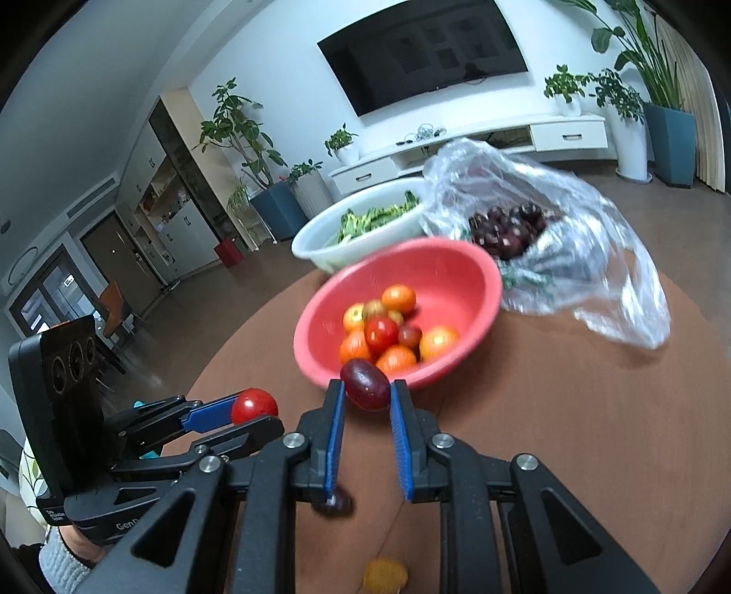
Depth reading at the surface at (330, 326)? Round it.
Its depth is about 29 cm.
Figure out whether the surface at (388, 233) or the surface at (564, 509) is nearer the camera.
The closer one is the surface at (564, 509).
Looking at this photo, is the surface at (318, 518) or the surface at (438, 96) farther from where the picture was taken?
The surface at (438, 96) sits farther back.
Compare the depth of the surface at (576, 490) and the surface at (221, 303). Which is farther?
the surface at (221, 303)
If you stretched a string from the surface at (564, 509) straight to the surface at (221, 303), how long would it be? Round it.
That's roughly 257 cm.
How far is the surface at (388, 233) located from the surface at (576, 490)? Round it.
About 30 cm, straight-line.
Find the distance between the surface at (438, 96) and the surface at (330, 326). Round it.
Roughly 206 cm.
